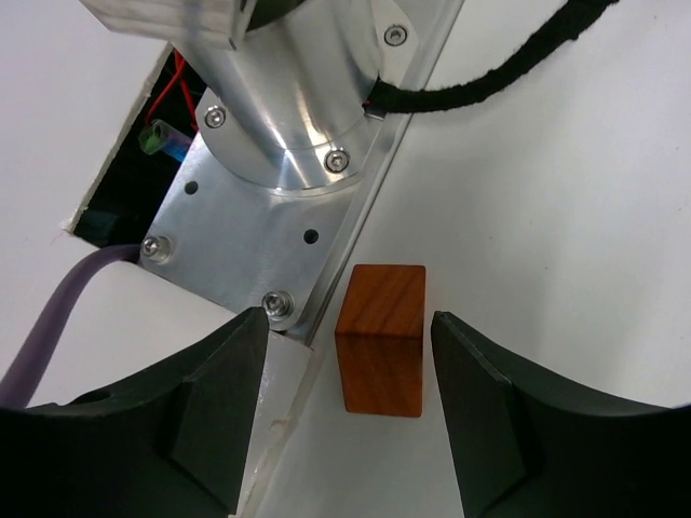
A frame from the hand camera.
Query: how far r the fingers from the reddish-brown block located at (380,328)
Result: 0.5 in
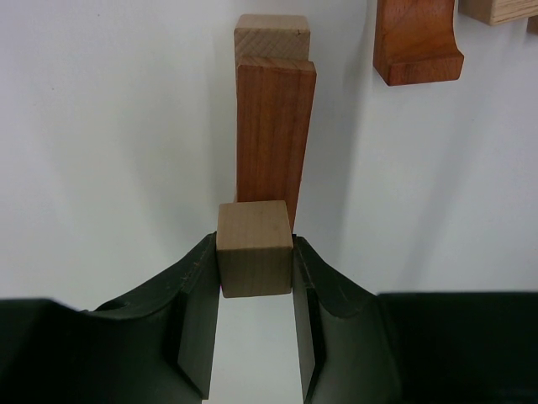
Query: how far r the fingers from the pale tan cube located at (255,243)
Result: 0.8 in
